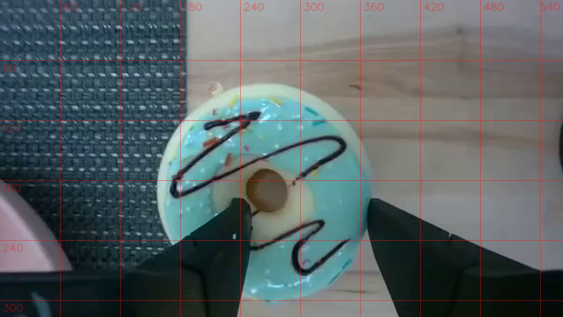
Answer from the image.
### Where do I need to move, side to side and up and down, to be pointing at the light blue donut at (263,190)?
0.7in to the left / 0.3in up

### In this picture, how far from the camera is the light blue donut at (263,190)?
4.2in

